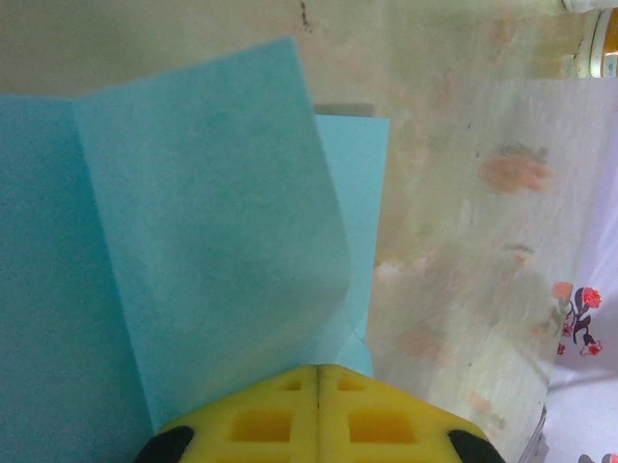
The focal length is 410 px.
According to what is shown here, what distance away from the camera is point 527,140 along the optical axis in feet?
0.700

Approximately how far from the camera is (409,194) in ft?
0.396

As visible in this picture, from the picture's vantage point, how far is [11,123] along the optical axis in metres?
0.044

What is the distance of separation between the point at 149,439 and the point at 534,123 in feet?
0.758

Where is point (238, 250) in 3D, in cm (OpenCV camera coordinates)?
(-1.1, 0.3, 6.6)

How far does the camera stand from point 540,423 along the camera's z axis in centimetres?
62.3

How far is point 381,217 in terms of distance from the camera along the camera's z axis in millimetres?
111

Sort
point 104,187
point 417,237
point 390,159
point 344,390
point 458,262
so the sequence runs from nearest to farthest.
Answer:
point 104,187 < point 344,390 < point 390,159 < point 417,237 < point 458,262

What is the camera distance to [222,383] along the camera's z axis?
0.072 meters

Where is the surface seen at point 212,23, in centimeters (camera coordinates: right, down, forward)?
(-1.4, -3.1, 6.0)

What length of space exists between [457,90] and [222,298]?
107mm

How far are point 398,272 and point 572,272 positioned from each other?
0.533 metres

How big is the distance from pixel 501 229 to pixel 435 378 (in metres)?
0.085

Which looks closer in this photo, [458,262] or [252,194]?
[252,194]

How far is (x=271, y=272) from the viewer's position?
0.237ft

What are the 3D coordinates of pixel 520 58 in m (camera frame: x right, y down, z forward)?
(0.093, -0.076, 0.177)

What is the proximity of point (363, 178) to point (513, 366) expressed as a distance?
12.00 inches

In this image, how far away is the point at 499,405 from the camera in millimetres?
308

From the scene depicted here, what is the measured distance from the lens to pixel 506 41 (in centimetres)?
15.9

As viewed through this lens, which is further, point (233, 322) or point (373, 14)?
point (373, 14)

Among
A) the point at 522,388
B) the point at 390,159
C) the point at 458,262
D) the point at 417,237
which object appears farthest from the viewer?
the point at 522,388

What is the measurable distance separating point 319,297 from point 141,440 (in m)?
0.040

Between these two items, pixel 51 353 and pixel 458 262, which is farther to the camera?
pixel 458 262
